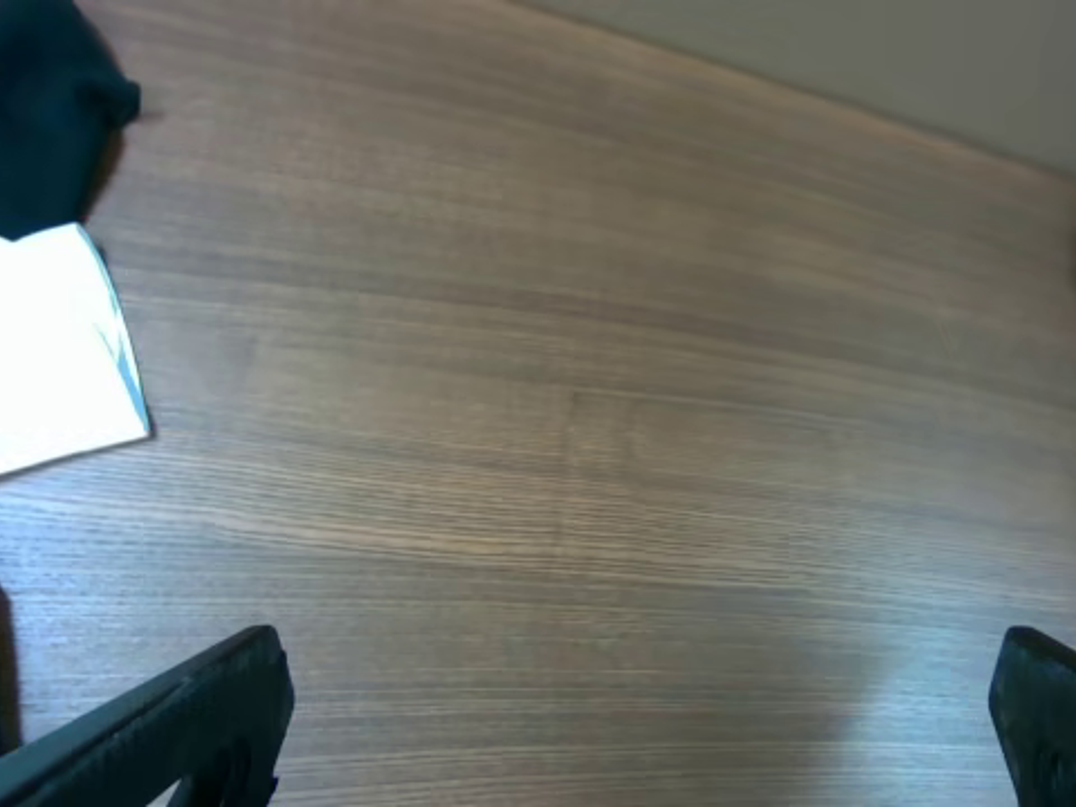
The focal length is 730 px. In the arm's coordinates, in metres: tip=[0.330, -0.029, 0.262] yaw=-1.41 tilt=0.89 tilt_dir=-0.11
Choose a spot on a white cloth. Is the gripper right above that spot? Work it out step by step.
White cloth: at (34, 388)
Going straight down, the gripper lands at: (450, 691)
Error right in the picture ≈ -0.193 m
Error up in the picture ≈ 0.120 m
Picture right, in the arm's axes = (cos(yaw), sin(yaw)) = (cos(-1.41), sin(-1.41)) = (0.160, -0.987)
Picture up, in the arm's axes = (-sin(yaw), cos(yaw)) = (0.987, 0.160)
Move = error right × picture right + error up × picture up = -0.193 × (0.160, -0.987) + 0.120 × (0.987, 0.160) = (0.088, 0.210) m
New position = tip + move = (0.330, -0.029) + (0.088, 0.210) = (0.418, 0.181) m
Distance to move = √(0.088² + 0.210²) = 0.228 m
Lined up (within 0.02 m)? 0.228 ≥ 0.02, so no
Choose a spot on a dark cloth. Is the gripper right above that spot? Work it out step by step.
Dark cloth: at (30, 93)
Going straight down, the gripper lands at: (450, 691)
Error right in the picture ≈ -0.232 m
Error up in the picture ≈ 0.268 m
Picture right, in the arm's axes = (cos(yaw), sin(yaw)) = (cos(-1.41), sin(-1.41)) = (0.160, -0.987)
Picture up, in the arm's axes = (-sin(yaw), cos(yaw)) = (0.987, 0.160)
Move = error right × picture right + error up × picture up = -0.232 × (0.160, -0.987) + 0.268 × (0.987, 0.160) = (0.227, 0.272) m
New position = tip + move = (0.330, -0.029) + (0.227, 0.272) = (0.557, 0.243) m
Distance to move = √(0.227² + 0.272²) = 0.354 m
Lined up (within 0.02 m)? 0.354 ≥ 0.02, so no
